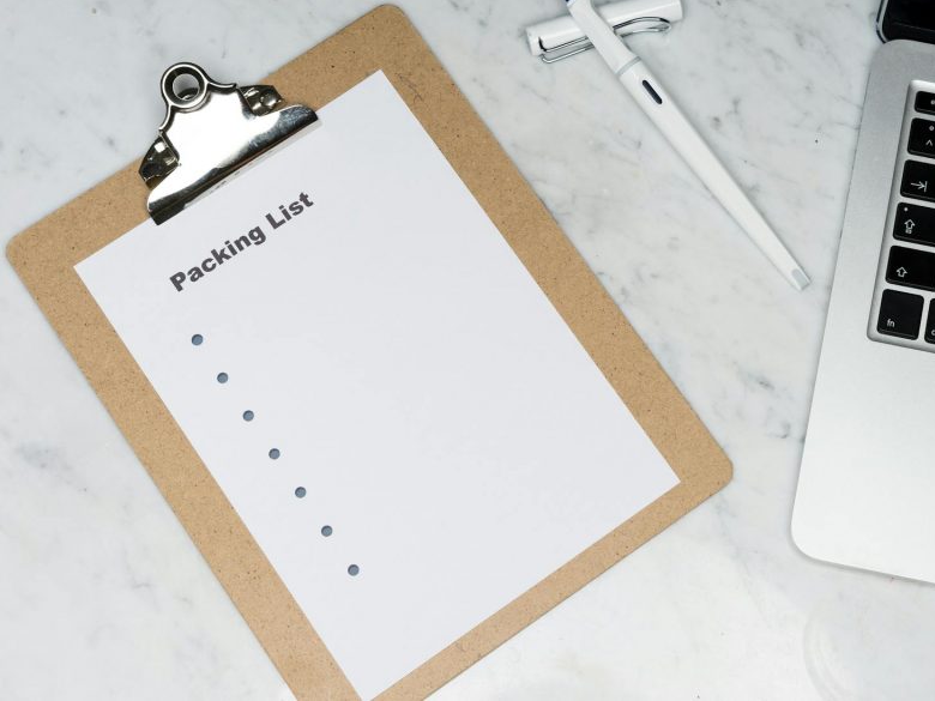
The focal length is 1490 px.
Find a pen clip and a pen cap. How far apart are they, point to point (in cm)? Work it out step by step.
Pen clip: pixel (617, 29), depth: about 61.9 cm
Pen cap: pixel (611, 16), depth: about 61.5 cm
Offset in the image plane: about 0.5 cm
Depth offset = 61.9 - 61.5 = 0.4 cm
Total distance = sqrt(offset in the image plane^2 + depth offset^2) = sqrt(0.5^2 + 0.4^2) = 0.6 cm
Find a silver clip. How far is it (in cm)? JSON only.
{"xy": [211, 136], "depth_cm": 59.9}
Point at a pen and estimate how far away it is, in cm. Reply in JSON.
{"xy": [676, 130], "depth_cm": 60.7}
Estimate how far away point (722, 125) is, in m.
0.619
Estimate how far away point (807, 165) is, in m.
0.615
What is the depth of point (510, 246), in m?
0.602
